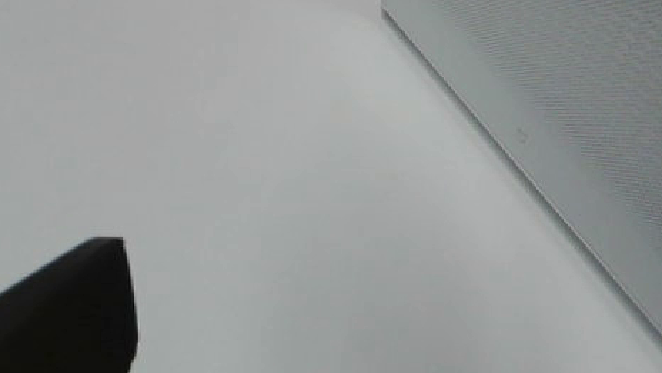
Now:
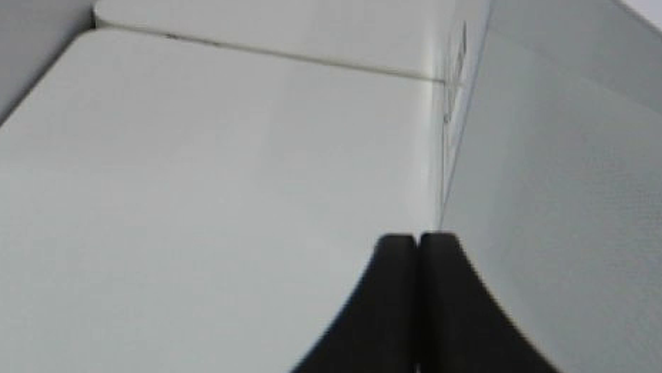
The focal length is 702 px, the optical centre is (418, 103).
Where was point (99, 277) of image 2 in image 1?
[92, 48]
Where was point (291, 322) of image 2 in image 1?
[264, 65]
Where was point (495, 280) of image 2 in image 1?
[429, 1]
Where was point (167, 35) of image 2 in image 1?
out of view
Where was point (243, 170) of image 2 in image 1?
out of view
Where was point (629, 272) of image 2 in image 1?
out of view
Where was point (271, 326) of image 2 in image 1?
[248, 69]
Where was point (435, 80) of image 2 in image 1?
out of view
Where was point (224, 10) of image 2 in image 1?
out of view
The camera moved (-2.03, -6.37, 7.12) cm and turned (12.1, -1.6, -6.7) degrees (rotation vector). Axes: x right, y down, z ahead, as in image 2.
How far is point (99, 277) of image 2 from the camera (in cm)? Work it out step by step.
Same point in image 1: (92, 48)
Lens distortion: small
Without the rotation = (92, 48) rotated by (-12.1, 1.6, 6.7) degrees = (115, 160)
Parallax in y = 160 − 277 = -117 px
Pixels from centre = 160 − 103 = 57 px
Depth = (focal length × move down − pixels from centre × move ahead) ÷ parallax = (702 × (-6.37) − 57 × 7.12) ÷ (-117) = (-4471.74 − 405.84) ÷ (-117) = -4877.58 ÷ (-117) = 41.7 cm
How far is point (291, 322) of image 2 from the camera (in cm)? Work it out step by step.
Same point in image 1: (264, 65)
Lens distortion: small
Without the rotation = (264, 65) rotated by (-12.1, 1.6, 6.7) degrees = (280, 197)
Parallax in y = 197 − 322 = -125 px
Pixels from centre = 197 − 103 = 94 px
Depth = (focal length × move down − pixels from centre × move ahead) ÷ parallax = (702 × (-6.37) − 94 × 7.12) ÷ (-125) = (-4471.74 − 669.28) ÷ (-125) = -5141.02 ÷ (-125) = 41.1 cm
